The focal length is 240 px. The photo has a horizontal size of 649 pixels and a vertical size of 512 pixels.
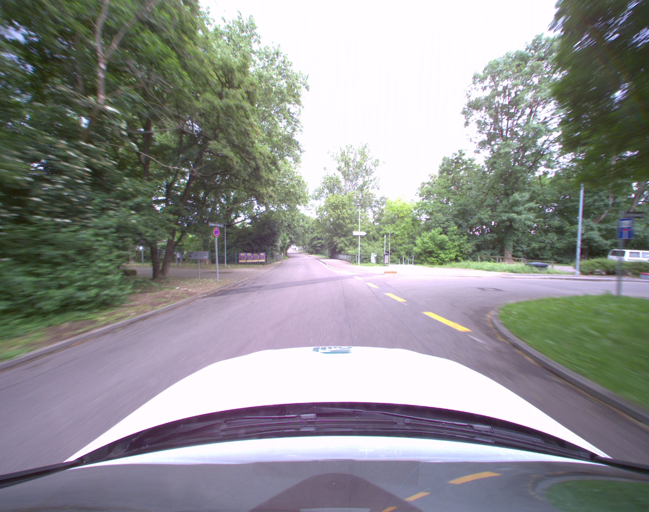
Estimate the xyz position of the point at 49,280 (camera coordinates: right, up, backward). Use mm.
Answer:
(-6259, -568, -5428)

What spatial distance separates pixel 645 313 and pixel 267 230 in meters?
25.0

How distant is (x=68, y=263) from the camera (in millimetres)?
6024

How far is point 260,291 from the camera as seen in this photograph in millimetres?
9639

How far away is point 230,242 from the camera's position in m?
27.3

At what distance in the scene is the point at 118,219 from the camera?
7.33m

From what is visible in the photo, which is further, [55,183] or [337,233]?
[337,233]

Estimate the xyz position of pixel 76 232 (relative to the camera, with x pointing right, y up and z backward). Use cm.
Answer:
(-614, 54, -592)

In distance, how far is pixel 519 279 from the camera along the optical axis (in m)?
13.6

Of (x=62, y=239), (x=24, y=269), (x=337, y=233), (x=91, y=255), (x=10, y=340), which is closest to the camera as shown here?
(x=10, y=340)

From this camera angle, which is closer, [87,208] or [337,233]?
[87,208]

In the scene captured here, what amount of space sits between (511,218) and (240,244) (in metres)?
29.4

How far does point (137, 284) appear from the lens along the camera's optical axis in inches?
328

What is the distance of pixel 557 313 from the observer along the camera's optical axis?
5.18m

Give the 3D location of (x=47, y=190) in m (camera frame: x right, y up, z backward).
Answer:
(-7.11, 1.61, -6.14)

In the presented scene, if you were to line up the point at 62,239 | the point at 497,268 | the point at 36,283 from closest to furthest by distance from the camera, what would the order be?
1. the point at 36,283
2. the point at 62,239
3. the point at 497,268

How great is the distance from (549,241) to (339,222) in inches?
1029

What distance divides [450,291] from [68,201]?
42.9 ft

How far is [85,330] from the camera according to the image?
4.74m

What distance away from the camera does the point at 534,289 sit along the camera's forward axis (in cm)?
1004

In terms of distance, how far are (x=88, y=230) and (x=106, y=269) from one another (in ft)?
3.48

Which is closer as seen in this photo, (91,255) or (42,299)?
(42,299)

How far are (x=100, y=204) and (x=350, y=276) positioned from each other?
11248mm
